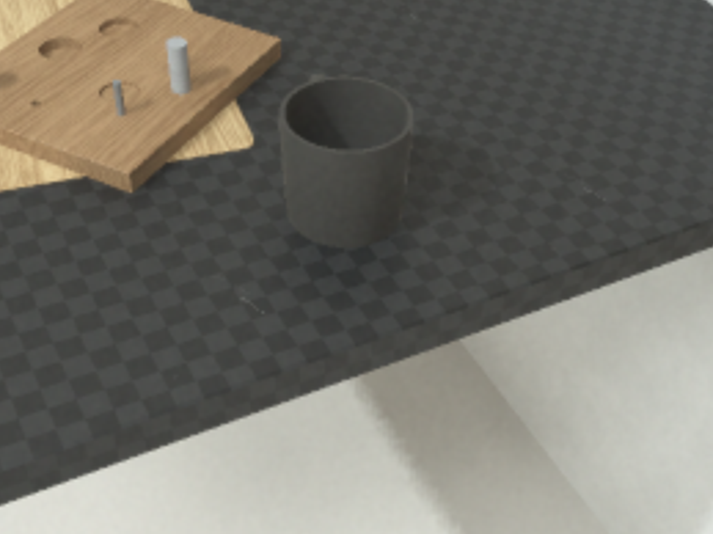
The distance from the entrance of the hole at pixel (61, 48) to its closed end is 0.9 cm.
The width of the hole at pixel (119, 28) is 3.0 cm.
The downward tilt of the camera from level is 43 deg.
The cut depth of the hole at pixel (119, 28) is 0.5 cm.
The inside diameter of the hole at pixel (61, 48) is 3.1 cm.
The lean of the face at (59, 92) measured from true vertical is 90 deg.
